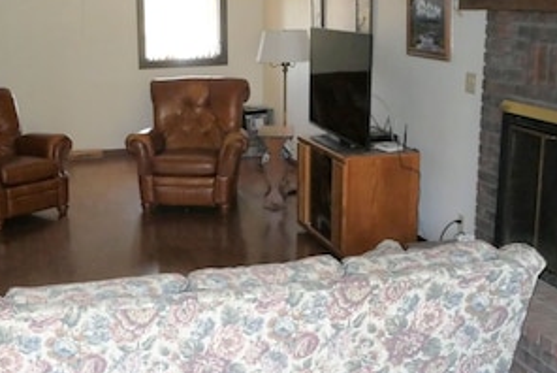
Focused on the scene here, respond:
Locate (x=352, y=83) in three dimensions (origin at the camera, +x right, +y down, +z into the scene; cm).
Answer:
(46, -64, 539)

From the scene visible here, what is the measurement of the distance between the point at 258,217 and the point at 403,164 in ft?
4.93

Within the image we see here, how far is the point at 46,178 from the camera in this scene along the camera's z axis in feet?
20.3

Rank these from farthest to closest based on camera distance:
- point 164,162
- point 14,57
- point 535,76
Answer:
point 14,57
point 164,162
point 535,76

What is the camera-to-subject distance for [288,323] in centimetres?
249

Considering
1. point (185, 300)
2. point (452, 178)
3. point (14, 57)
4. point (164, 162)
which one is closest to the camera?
point (185, 300)

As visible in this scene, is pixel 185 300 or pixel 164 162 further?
pixel 164 162

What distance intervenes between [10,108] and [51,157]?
752 millimetres

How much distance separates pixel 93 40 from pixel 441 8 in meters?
4.51

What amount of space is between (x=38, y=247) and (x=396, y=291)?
3585 millimetres

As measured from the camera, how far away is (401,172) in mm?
5236

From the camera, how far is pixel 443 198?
524 centimetres

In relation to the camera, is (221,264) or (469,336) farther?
(221,264)

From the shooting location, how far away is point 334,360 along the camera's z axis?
102 inches

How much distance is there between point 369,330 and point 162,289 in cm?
64

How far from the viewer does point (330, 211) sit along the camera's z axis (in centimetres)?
544

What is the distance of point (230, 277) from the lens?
8.57 ft

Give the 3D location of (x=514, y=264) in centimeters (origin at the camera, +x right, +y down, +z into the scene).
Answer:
(72, 24, 269)

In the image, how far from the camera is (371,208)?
17.1 feet

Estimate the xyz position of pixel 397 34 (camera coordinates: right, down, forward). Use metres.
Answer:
(0.78, -1.01, 5.76)

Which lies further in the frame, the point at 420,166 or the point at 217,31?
the point at 217,31

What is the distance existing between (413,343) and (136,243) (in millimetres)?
3327

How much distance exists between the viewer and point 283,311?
247cm
